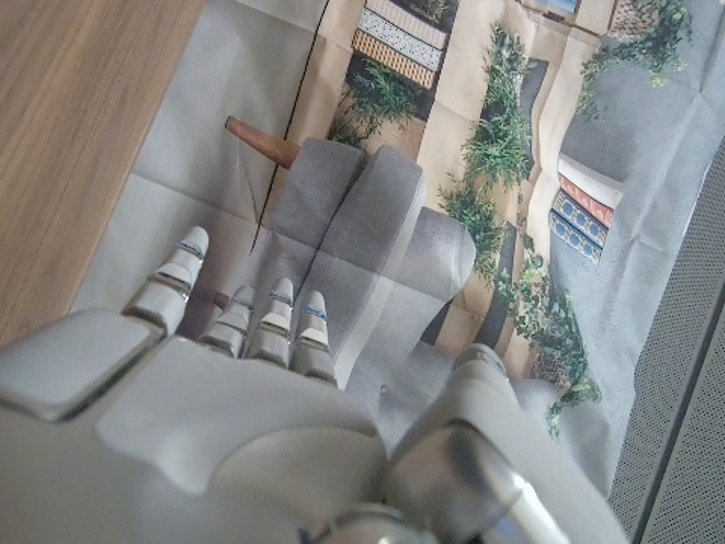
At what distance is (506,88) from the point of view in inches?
22.06

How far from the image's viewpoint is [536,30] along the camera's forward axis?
2.031 feet

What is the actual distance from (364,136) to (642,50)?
537 mm

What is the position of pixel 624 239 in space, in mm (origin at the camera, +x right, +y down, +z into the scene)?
(470, -53, 670)

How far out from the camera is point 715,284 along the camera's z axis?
118.0 cm

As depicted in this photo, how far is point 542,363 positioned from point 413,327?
21.5 cm

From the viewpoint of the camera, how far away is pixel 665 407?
1142 mm

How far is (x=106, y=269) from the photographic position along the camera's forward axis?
389mm

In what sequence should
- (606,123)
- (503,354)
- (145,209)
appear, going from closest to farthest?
(145,209), (503,354), (606,123)

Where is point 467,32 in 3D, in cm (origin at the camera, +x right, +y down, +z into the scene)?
(15.5, -33.5, 54.2)

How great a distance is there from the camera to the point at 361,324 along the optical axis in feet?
1.629

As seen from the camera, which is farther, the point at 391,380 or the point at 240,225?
the point at 391,380

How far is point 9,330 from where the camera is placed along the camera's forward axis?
10.55 inches

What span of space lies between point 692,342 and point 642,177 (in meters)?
0.808

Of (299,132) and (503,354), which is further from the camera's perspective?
(503,354)

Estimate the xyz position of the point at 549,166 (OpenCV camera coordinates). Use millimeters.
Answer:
(302, -158, 596)

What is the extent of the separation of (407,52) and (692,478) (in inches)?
57.27

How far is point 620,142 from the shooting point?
0.645m

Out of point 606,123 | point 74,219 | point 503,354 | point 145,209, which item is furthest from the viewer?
point 606,123

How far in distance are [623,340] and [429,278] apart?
0.440 meters

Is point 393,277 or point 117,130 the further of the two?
point 393,277

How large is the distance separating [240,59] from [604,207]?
647 millimetres

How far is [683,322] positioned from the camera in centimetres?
115.7
